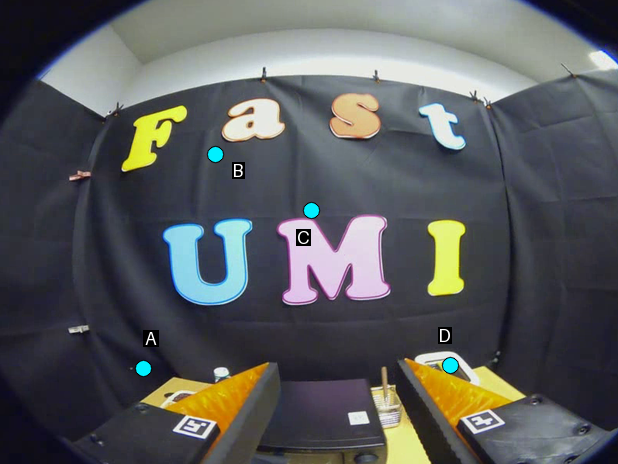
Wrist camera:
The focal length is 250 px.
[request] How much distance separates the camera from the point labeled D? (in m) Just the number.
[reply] 0.432
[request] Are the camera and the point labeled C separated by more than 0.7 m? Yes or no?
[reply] yes
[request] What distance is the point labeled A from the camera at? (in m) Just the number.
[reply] 0.746
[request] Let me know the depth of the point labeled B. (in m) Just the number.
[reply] 0.924
